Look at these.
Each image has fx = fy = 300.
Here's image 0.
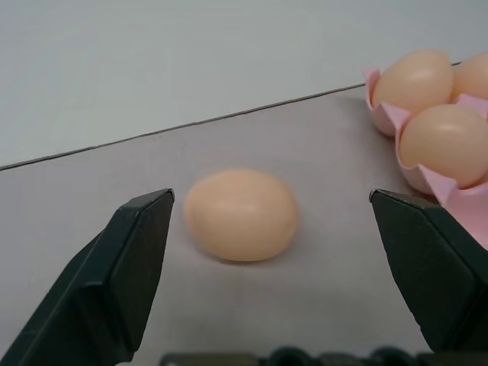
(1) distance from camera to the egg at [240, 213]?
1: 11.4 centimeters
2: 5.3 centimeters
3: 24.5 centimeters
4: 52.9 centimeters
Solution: 1
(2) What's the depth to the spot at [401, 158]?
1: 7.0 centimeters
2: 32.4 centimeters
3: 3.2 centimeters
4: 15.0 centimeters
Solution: 4
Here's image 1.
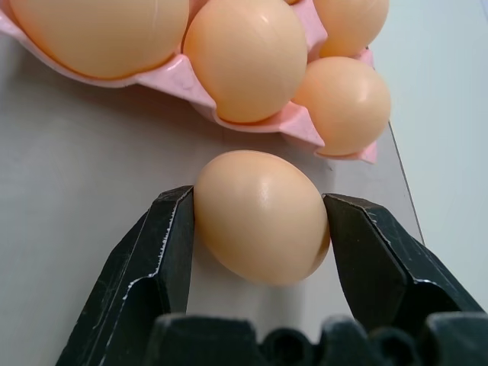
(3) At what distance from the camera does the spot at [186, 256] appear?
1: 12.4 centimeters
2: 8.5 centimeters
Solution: 2
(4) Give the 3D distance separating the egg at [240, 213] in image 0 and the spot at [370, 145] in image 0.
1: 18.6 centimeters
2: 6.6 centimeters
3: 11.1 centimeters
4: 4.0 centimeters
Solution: 3
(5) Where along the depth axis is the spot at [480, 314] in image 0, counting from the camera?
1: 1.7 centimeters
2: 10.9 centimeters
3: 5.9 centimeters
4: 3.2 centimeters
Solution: 3
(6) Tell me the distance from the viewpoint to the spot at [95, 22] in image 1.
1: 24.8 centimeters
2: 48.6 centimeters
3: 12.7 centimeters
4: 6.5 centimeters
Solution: 4
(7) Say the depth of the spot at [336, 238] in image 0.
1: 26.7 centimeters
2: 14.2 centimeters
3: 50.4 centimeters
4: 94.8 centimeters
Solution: 2
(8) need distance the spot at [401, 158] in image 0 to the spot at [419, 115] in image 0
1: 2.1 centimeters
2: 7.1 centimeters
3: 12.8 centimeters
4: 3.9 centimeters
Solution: 1
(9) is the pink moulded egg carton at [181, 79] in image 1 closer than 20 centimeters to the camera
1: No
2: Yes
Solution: 2
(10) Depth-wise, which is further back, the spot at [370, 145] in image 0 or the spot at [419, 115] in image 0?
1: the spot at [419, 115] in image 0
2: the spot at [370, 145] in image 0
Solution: 2
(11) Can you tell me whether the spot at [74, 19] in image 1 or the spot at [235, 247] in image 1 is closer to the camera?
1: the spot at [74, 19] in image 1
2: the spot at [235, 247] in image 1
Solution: 1
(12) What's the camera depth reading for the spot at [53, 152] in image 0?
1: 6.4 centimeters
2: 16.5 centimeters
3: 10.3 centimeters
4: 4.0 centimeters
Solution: 2
